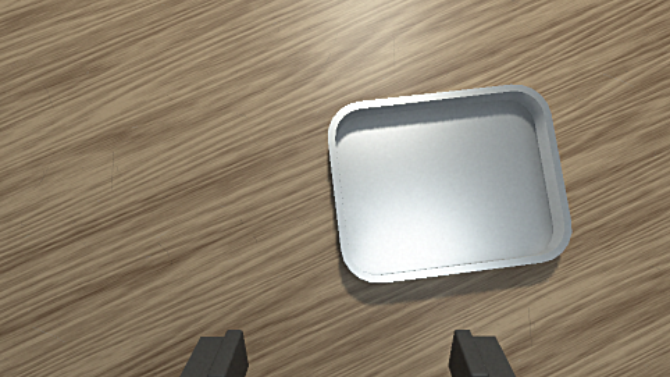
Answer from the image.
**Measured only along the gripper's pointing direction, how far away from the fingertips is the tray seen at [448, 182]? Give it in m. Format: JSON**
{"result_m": 0.106}

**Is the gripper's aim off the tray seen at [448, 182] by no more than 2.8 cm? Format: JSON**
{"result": false}

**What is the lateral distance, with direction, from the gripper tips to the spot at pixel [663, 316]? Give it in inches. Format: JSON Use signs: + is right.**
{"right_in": 7.0}

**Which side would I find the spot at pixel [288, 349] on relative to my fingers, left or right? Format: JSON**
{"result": "left"}

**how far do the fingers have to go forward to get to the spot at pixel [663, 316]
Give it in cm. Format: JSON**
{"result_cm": 6.8}

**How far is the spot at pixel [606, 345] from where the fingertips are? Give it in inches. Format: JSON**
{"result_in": 6.6}

